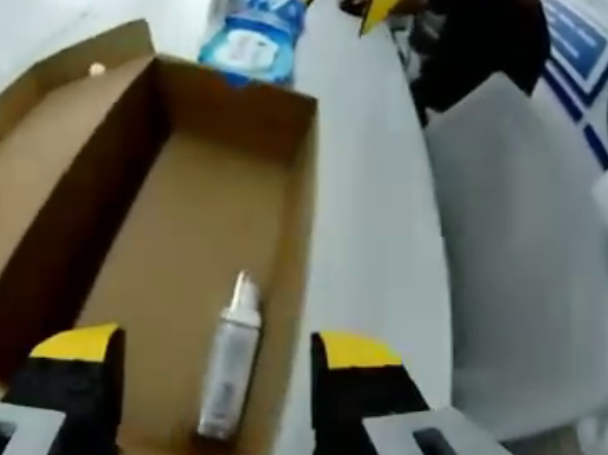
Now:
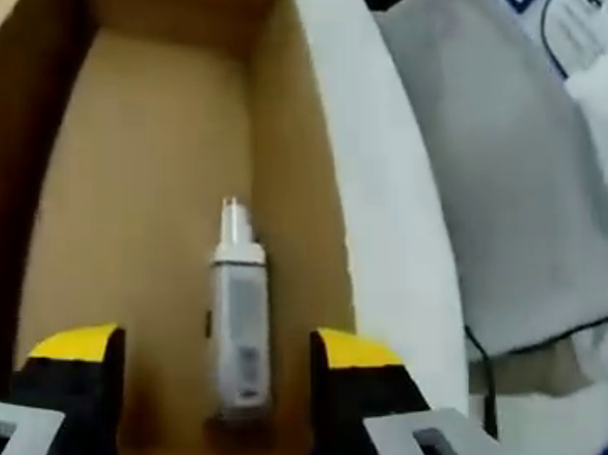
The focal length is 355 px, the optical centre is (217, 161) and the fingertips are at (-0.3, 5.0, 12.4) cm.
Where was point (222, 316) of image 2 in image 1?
[217, 358]
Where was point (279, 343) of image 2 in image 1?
[254, 387]
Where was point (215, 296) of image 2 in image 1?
[216, 343]
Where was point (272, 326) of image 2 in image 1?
[252, 374]
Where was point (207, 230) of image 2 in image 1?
[224, 295]
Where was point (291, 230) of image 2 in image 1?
[284, 307]
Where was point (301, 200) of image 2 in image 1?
[287, 281]
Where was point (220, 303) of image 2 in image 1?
[218, 349]
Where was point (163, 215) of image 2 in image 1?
[195, 279]
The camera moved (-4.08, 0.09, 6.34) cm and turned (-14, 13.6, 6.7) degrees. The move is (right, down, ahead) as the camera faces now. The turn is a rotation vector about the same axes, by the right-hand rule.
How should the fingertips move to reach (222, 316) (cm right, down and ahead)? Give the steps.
Same point in image 1: (217, 358)
Lens distortion: significant, but it mostly cancels in the depth
With the camera's turn undone = (217, 358) rotated by (14, -13.6, -6.7) degrees = (152, 262)
Parallax in x = 152 - 222 = -70 px
Pixels from centre = 152 - 217 = -65 px
Depth = (focal length * move right - pixels from centre * move ahead) / parallax = (355 * (-4.08) - (-65) * 6.34) / (-70) = (-1448.4 - (-412.1)) / (-70) = -1036.3 / (-70) = 14.8 cm
Right of the camera: about 0.2 cm
Down from the camera: about 6.9 cm
From the fingertips = (right, down, depth) - fingertips = (0.2, 6.9, 14.8) - (-0.3, 5.0, 12.4) = (0.5, 1.9, 2.4) cm
If I closed now, would that point be between the fingertips? no
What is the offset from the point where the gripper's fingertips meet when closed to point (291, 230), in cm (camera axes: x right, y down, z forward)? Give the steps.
Same point in image 1: (284, 307)
Lens distortion: small
With the camera's turn undone = (284, 307) rotated by (14, -13.6, -6.7) degrees = (208, 208)
Parallax in x = 208 - 291 = -83 px
Pixels from centre = 208 - 217 = -9 px
Depth = (focal length * move right - pixels from centre * move ahead) / parallax = (355 * (-4.08) - (-9) * 6.34) / (-83) = (-1448.4 - (-57.06)) / (-83) = -1391.34 / (-83) = 16.8 cm
Right of the camera: about 3.6 cm
Down from the camera: about 3.4 cm
From the fingertips = (right, down, depth) - fingertips = (3.6, 3.4, 16.8) - (-0.3, 5.0, 12.4) = (3.9, -1.6, 4.4) cm
If I closed now, would that point be between the fingertips? no
